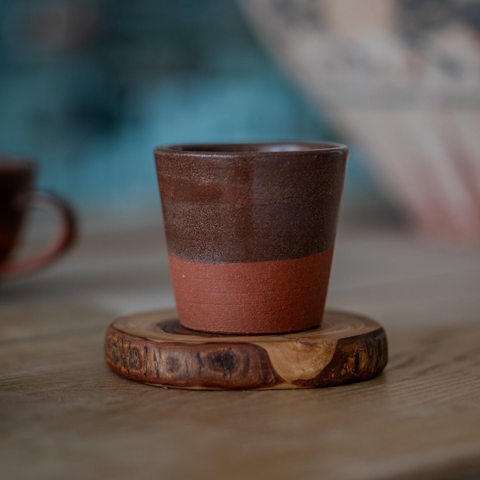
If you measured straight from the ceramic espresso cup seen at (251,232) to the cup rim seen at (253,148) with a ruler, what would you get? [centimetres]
Around 5.7 cm.
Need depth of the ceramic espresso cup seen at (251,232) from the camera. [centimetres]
Close to 36.8 cm.
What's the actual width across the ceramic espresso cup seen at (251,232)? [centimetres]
Just about 6.8 cm.
